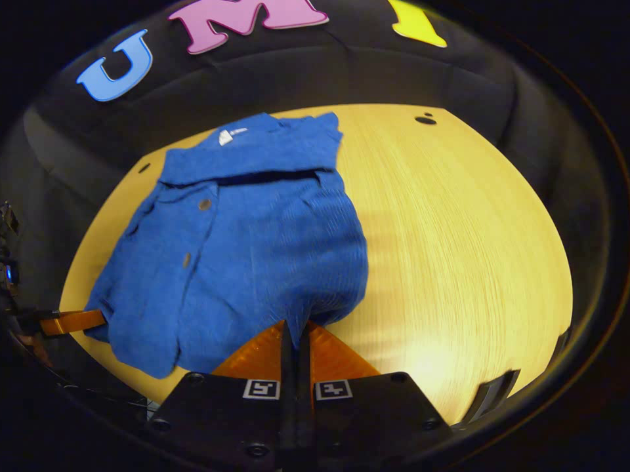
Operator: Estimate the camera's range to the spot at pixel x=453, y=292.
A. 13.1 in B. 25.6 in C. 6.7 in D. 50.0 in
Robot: C.
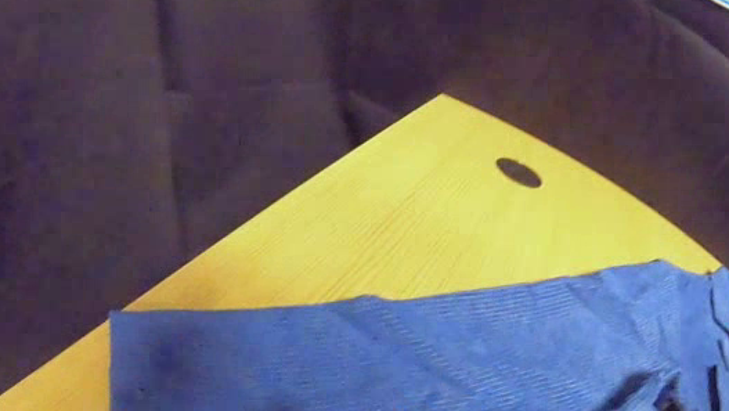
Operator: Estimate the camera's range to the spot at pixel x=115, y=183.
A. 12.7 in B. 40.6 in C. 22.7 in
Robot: C.
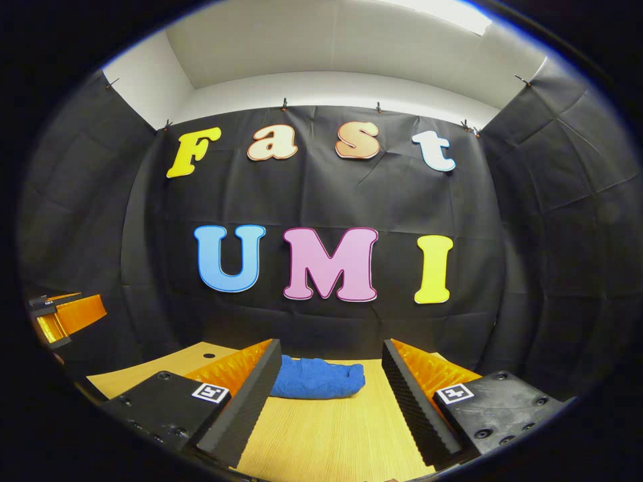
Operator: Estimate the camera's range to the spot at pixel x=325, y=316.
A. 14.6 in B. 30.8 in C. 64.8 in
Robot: B.
